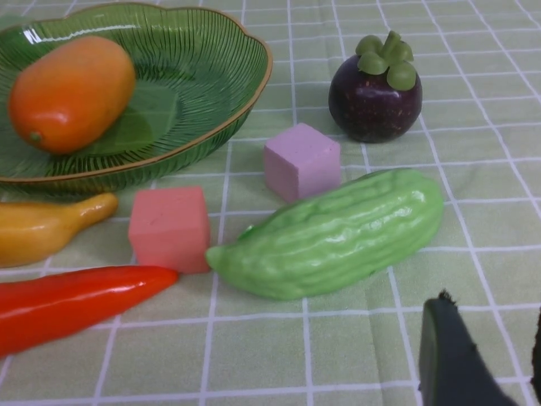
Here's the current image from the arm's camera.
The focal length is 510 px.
I'd like to know the width of the gourd at pixel x=331, y=231.
Answer:
My estimate is 4.9 cm.
How much does the gourd at pixel x=331, y=231 measure along its longest side?
Answer:
It's about 12.1 cm long.
